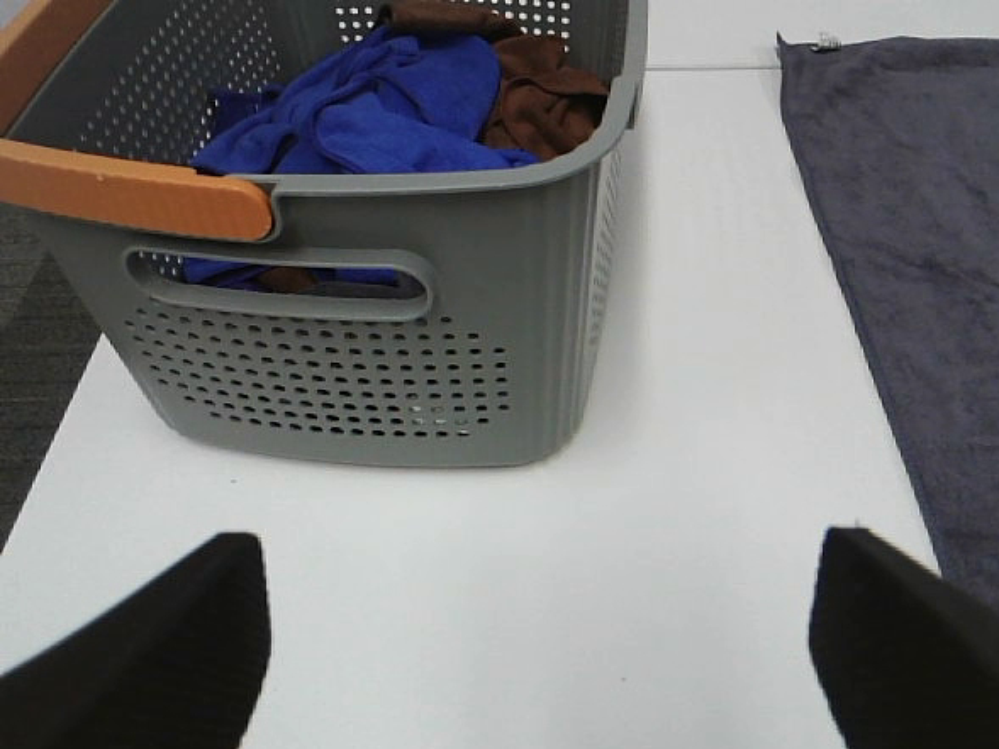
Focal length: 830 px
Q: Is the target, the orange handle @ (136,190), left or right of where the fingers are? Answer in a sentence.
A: Relative to the gripper, the orange handle @ (136,190) is on the left.
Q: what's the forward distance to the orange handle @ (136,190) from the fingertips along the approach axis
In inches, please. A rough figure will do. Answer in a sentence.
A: Looking down the gripper's axis, the fingertips are behind the orange handle @ (136,190) by 8 inches.
